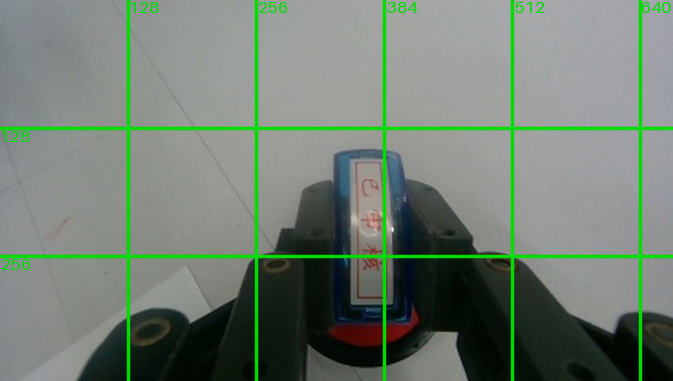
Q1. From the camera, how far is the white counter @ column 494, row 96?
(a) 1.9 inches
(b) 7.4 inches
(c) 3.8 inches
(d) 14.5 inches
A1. (b) 7.4 inches

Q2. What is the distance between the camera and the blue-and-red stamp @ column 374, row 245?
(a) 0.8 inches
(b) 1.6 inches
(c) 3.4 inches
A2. (c) 3.4 inches

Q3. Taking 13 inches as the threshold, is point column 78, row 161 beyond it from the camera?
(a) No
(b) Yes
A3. (a) No

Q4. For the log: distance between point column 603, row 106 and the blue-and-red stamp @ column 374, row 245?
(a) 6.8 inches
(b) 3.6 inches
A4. (a) 6.8 inches

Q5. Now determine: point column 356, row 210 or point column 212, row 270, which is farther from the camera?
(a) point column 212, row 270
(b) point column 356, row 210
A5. (a) point column 212, row 270

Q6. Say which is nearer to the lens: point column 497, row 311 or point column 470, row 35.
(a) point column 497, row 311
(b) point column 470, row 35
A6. (a) point column 497, row 311

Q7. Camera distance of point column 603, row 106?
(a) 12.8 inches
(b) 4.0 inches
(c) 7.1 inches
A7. (c) 7.1 inches

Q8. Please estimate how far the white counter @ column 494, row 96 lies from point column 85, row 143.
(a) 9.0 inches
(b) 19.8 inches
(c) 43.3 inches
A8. (a) 9.0 inches

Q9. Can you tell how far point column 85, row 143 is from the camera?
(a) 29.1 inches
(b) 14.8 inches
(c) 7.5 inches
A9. (c) 7.5 inches

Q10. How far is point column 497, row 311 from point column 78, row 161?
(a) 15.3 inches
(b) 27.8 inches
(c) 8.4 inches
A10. (c) 8.4 inches

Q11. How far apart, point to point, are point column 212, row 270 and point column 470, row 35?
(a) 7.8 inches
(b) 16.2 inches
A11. (a) 7.8 inches

